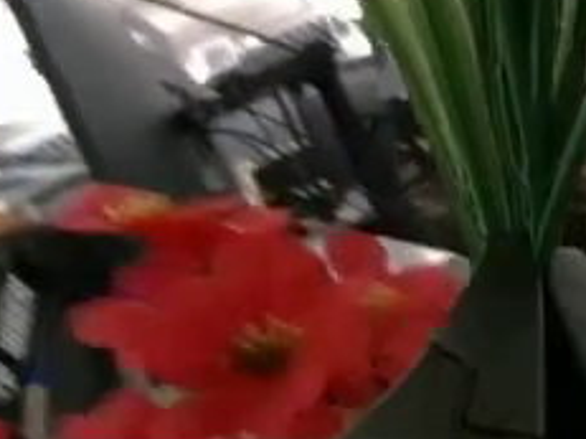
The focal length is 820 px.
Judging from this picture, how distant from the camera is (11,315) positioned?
506 mm

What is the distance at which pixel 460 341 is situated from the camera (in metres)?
0.07

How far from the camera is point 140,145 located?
927 millimetres

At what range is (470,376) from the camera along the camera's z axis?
0.222 ft

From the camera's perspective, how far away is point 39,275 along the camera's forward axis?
0.54m

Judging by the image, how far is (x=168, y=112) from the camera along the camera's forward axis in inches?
41.78

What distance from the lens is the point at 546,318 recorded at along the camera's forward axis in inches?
3.23

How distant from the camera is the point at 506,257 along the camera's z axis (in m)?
0.10

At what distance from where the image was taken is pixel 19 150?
3858mm

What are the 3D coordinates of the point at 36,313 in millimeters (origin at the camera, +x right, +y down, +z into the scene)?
(-144, 53, 522)
